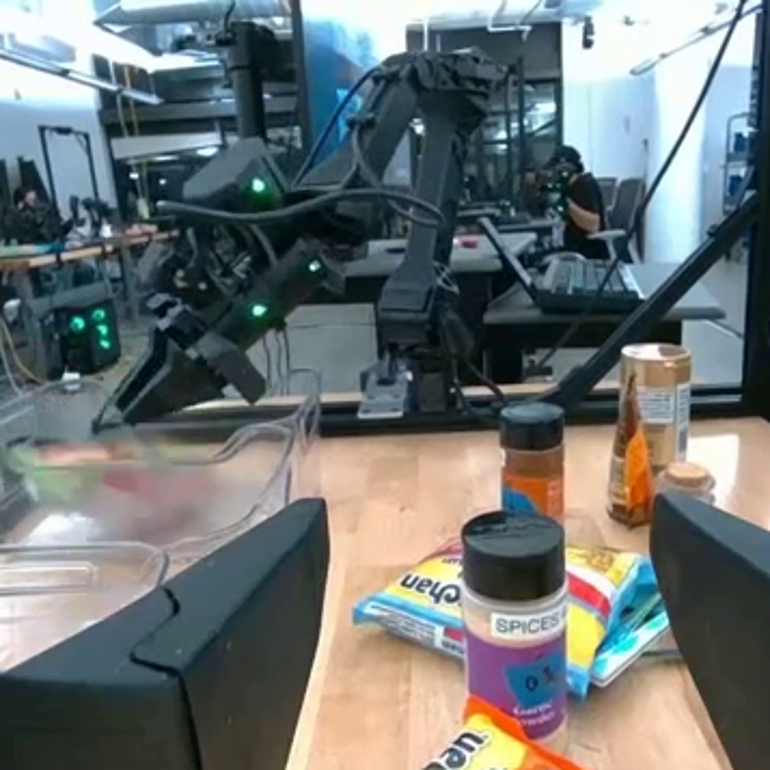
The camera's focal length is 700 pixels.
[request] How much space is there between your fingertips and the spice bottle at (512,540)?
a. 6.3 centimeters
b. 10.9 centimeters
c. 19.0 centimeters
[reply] c
